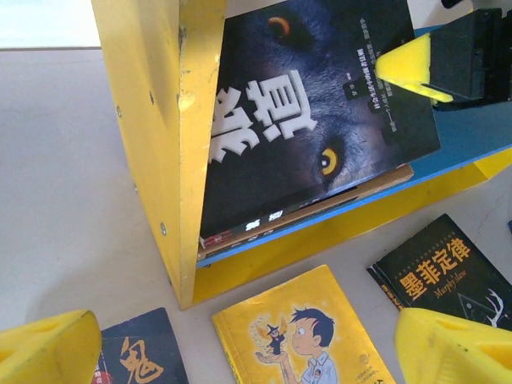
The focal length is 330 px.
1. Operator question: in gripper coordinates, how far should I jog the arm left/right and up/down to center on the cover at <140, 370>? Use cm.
left by 9.7 centimeters and down by 20.4 centimeters
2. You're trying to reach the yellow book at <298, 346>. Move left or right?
right
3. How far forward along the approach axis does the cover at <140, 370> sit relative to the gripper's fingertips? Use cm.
14.2 centimeters
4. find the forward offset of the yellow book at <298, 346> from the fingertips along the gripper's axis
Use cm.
17.6 centimeters
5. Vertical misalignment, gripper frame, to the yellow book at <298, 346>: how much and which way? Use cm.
down by 21.1 centimeters
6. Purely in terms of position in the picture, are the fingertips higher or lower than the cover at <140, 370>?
higher
